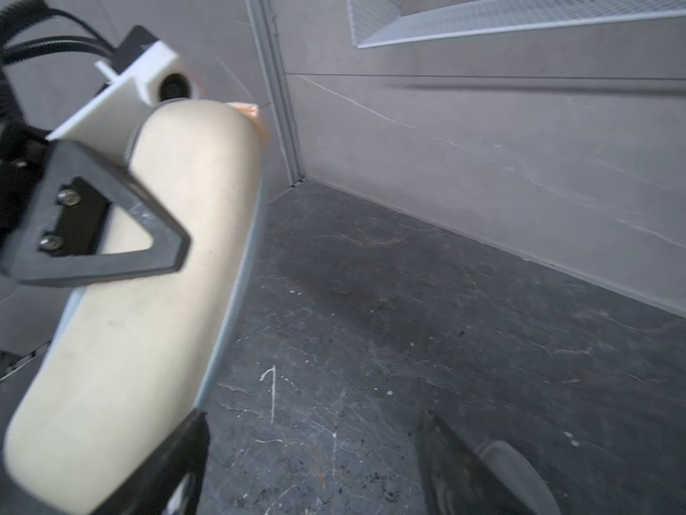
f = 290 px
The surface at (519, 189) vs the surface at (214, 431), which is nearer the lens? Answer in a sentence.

Between the surface at (519, 189) and the surface at (214, 431), the lens is nearest to the surface at (214, 431).

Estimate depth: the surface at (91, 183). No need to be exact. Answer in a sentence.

The surface at (91, 183) lies at roughly 0.12 metres from the camera.

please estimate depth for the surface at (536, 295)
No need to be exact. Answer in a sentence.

From the viewpoint of this photo, the surface at (536, 295) is 0.42 metres away.

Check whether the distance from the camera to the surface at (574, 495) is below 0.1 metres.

No

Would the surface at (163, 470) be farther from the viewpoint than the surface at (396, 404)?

No

